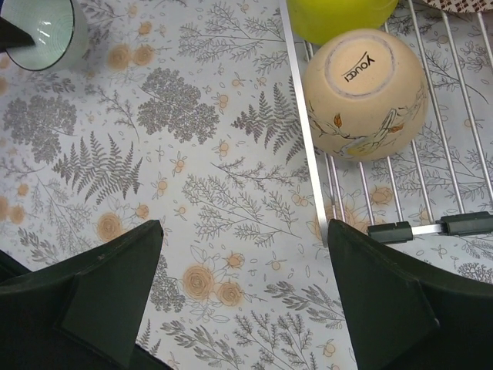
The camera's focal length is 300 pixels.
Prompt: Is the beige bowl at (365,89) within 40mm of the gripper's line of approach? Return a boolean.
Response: false

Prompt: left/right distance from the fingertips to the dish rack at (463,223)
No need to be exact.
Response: 153mm right

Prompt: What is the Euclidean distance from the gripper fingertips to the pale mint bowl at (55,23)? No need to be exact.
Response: approx. 407mm

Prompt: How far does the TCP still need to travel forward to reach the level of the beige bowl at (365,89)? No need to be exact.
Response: approx. 112mm

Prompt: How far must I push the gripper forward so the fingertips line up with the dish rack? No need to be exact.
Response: approx. 35mm

